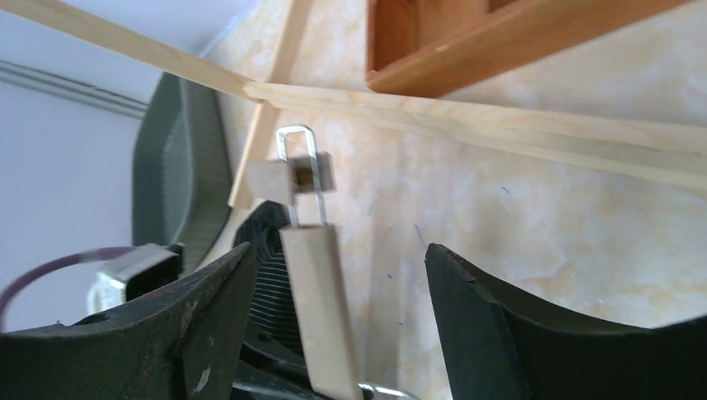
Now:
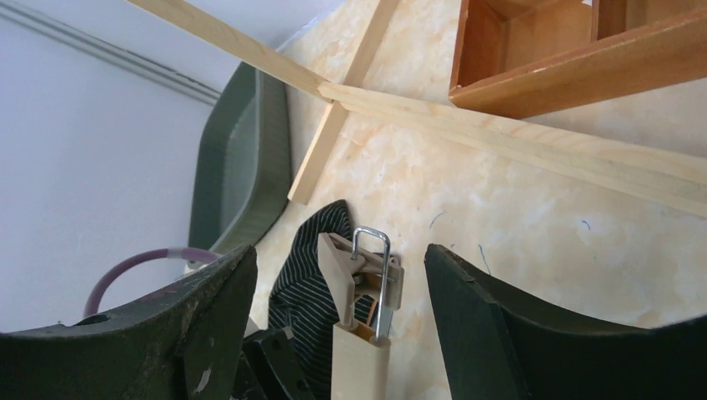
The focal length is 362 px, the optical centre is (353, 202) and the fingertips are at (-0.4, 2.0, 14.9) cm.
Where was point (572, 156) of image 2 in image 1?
[485, 127]
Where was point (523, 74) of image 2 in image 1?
[429, 53]
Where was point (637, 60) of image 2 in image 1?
[526, 30]
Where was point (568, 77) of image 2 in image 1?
[470, 52]
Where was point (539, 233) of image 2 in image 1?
[466, 205]
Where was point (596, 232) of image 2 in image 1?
[514, 197]
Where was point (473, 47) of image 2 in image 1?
[384, 31]
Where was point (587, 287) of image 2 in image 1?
[511, 250]
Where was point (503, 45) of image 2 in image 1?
[414, 28]
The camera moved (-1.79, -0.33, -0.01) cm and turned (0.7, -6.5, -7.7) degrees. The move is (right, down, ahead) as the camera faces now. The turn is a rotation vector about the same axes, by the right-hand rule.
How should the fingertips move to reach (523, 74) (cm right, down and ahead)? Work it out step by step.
Same point in image 1: (429, 53)
Lens distortion: small
Corrected for the turn = (429, 53) rotated by (-0.7, 6.5, 7.7) degrees = (492, 68)
Shift in x = 492 - 523 = -31 px
Pixels from centre = 492 - 353 = 139 px
Depth = (focal length · move right - pixels from centre · move ahead) / shift = (362 · (-1.79) - 139 · (-0.01)) / (-31) = (-647.98 - (-1.39)) / (-31) = -646.59 / (-31) = 20.9 cm
Right of the camera = (x - centre x) · depth / focal length = (523 - 353) · 20.9 / 362 = 9.8 cm
Down from the camera = (y - centre y) · depth / focal length = (74 - 202) · 20.9 / 362 = -7.4 cm
Offset = (right, down, depth) - fingertips = (9.8, -7.4, 20.9) - (-0.4, 2.0, 14.9) = (10.2, -9.4, 6.0) cm
Between the fingers? no
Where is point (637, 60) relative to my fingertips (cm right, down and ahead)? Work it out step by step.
Same point in image 1: (526, 30)
Lens distortion: small
Corrected for the turn = (526, 30) rotated by (-0.7, 6.5, 7.7) degrees = (602, 53)
Shift in x = 602 - 637 = -35 px
Pixels from centre = 602 - 353 = 249 px
Depth = (focal length · move right - pixels from centre · move ahead) / shift = (362 · (-1.79) - 249 · (-0.01)) / (-35) = (-647.98 - (-2.49)) / (-35) = -645.49 / (-35) = 18.4 cm
Right of the camera ≈ 14.6 cm
Down from the camera ≈ -7.4 cm
Offset = (right, down, depth) - fingertips = (14.6, -7.4, 18.4) - (-0.4, 2.0, 14.9) = (15.0, -9.4, 3.5) cm
Between the fingers? no
